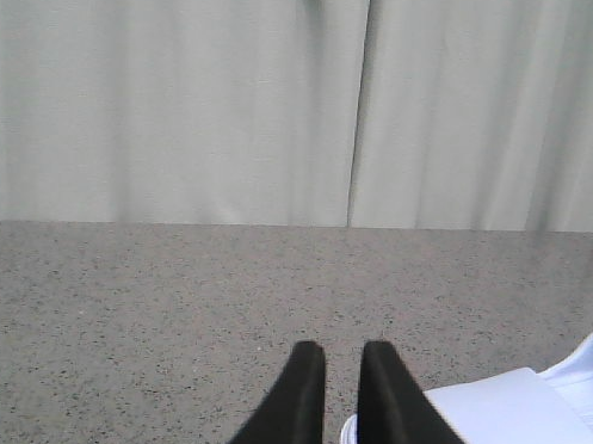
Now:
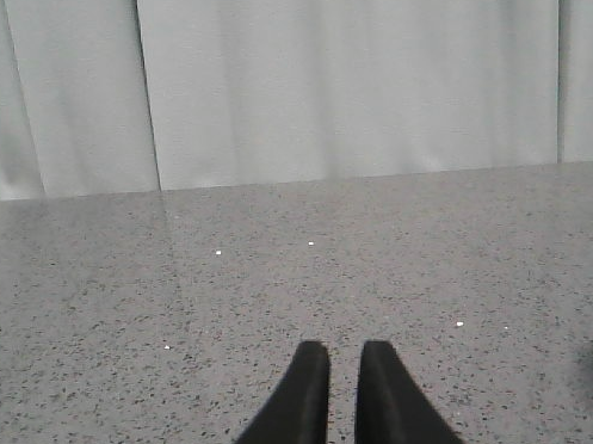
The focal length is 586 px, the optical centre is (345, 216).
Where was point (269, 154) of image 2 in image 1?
[49, 191]
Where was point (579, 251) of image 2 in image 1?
[344, 337]
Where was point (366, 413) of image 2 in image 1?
on the gripper
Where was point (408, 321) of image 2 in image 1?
[168, 423]
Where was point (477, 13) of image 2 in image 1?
[285, 82]
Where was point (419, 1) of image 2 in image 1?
[230, 60]
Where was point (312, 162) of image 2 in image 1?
[99, 204]
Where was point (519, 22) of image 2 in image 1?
[323, 96]
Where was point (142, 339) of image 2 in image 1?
out of view
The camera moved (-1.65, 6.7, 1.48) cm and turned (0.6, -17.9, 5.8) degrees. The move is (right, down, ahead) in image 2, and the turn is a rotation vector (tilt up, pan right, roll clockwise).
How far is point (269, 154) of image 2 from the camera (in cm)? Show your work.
In image 1: (49, 191)
Lens distortion: small
Without the rotation = (49, 191) rotated by (-0.6, 17.9, -5.8) degrees = (252, 218)
Parallax in y = 218 - 154 = 64 px
Pixels from centre = 218 - 216 = 2 px
Depth = (focal length × move down - pixels from centre × move ahead) / parallax = (586 × 6.7 - 2 × 1.48) / 64 = (3926.2 - 2.96) / 64 = 3923.24 / 64 = 61.3 cm
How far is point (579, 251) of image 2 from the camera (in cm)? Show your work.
In image 1: (344, 337)
Lens distortion: small
Without the rotation = (344, 337) rotated by (-0.6, 17.9, -5.8) degrees = (547, 340)
Parallax in y = 340 - 251 = 89 px
Pixels from centre = 340 - 216 = 124 px
Depth = (focal length × move down - pixels from centre × move ahead) / parallax = (586 × 6.7 - 124 × 1.48) / 89 = (3926.2 - 183.52) / 89 = 3742.68 / 89 = 42.1 cm
